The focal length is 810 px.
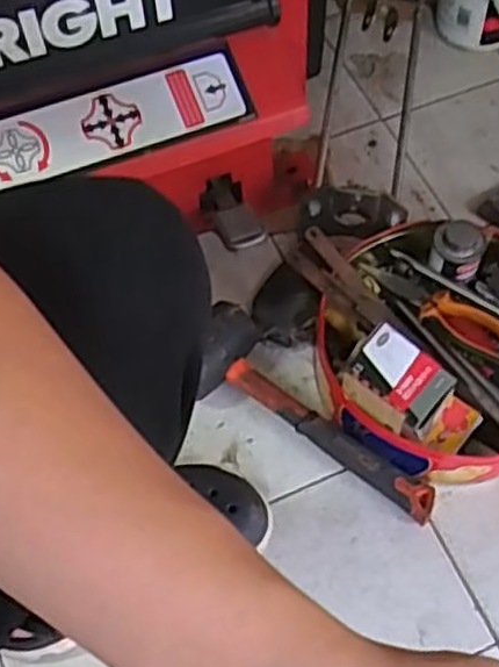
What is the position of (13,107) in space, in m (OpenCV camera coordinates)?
(-0.187, -0.179, 0.664)

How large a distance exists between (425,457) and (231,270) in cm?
32.2

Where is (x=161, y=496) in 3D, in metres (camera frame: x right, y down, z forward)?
(-0.027, 0.050, 0.250)

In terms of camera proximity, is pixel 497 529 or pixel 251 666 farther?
pixel 497 529

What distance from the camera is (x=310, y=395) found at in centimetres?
82.7

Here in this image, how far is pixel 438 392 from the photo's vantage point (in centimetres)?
71.5

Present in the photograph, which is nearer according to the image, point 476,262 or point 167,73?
point 167,73

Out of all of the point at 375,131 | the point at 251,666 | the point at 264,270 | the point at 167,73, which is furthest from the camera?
the point at 375,131

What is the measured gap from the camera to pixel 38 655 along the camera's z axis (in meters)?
0.696

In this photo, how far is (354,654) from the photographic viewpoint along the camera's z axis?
0.233 m

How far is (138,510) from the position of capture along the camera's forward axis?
0.243 m

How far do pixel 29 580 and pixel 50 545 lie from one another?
0.72 inches

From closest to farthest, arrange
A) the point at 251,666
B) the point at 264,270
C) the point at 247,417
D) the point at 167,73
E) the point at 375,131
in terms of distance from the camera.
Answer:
the point at 251,666 < the point at 167,73 < the point at 247,417 < the point at 264,270 < the point at 375,131

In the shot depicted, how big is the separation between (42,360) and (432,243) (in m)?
0.650

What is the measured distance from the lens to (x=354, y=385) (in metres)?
0.714

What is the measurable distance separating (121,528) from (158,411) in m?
0.121

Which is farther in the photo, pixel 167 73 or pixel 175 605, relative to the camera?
pixel 167 73

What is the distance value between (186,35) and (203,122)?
0.227 ft

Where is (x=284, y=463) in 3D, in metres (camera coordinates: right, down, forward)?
(0.034, 0.125, 0.779)

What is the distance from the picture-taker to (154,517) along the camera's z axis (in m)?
0.244

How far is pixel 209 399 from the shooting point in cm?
81.2

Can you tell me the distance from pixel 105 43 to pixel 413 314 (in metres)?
0.378

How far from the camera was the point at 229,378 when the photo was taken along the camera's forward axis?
0.798m
